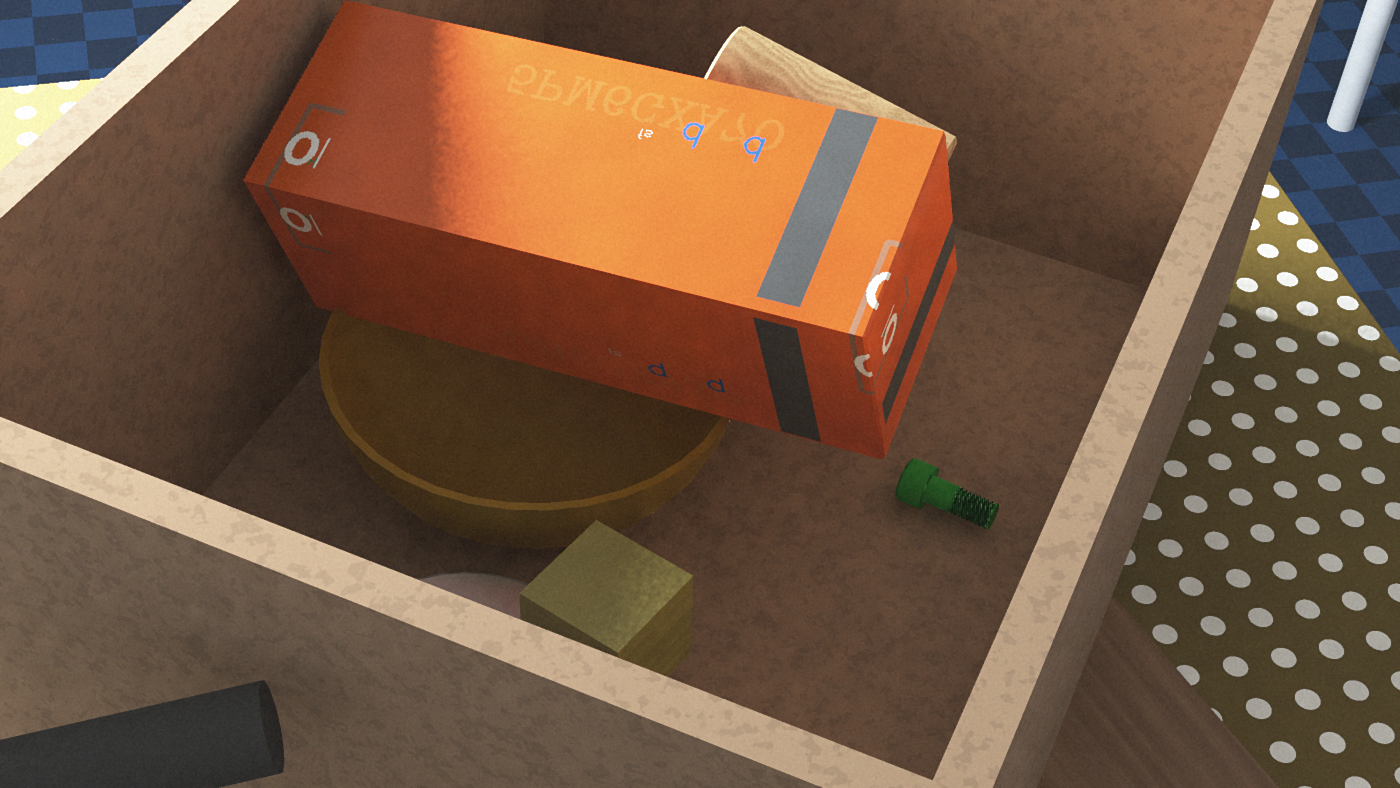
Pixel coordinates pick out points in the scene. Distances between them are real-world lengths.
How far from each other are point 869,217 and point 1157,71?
0.200 meters

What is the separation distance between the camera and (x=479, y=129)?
0.640 metres

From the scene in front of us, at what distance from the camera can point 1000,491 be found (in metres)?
0.735

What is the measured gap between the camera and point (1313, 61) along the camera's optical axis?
2.283 m

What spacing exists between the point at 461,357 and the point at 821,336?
19.2 cm

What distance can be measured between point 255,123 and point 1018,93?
0.285m

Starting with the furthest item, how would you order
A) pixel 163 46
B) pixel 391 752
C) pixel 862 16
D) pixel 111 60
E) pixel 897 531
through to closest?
1. pixel 111 60
2. pixel 862 16
3. pixel 897 531
4. pixel 163 46
5. pixel 391 752

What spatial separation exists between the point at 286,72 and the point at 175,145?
0.198 ft

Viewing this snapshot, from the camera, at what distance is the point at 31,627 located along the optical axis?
53.2 centimetres

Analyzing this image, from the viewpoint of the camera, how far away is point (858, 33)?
79.6 cm

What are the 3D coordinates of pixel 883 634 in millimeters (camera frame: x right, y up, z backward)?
(59, -77, -686)

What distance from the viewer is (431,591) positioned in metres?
0.470

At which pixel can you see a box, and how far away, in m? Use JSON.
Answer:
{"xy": [615, 222], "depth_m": 0.615}

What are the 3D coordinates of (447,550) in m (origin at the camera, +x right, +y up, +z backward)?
(-0.083, -0.051, -0.699)

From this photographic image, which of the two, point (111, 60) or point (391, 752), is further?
point (111, 60)

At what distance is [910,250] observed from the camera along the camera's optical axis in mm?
609

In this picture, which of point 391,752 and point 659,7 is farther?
point 659,7

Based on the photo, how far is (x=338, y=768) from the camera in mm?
515
